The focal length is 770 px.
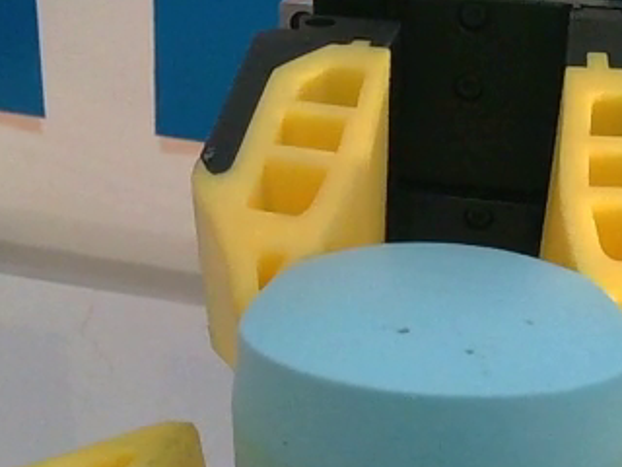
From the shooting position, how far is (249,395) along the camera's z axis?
72 mm

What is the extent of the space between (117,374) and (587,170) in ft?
1.82

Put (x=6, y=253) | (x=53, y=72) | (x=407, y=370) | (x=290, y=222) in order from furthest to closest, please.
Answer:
(x=6, y=253) → (x=53, y=72) → (x=290, y=222) → (x=407, y=370)

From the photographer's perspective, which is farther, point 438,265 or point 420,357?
point 438,265

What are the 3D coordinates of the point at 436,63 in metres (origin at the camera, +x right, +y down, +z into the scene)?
(0.025, -0.034, 0.151)

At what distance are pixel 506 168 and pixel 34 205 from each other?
0.71 m

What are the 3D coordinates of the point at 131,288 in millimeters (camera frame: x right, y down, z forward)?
(-173, 53, 771)

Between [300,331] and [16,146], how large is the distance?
2.476ft

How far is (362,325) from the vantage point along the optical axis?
73mm

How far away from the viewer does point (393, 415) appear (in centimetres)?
6.2

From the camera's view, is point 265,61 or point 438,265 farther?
point 265,61

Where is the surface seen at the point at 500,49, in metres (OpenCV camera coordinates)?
(0.038, -0.036, 0.146)

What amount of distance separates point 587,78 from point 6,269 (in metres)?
0.78

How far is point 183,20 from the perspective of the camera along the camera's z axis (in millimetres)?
669

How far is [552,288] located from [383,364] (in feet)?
0.09

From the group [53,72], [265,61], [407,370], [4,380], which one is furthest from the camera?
[53,72]

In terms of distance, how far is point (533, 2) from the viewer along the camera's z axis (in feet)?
0.46

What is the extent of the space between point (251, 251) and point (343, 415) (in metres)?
0.05

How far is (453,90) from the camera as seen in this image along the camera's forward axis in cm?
15.3

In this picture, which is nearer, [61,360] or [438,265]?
[438,265]

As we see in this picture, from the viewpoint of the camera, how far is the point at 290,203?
121 millimetres

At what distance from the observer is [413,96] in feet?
0.51

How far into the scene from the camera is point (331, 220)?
111 millimetres
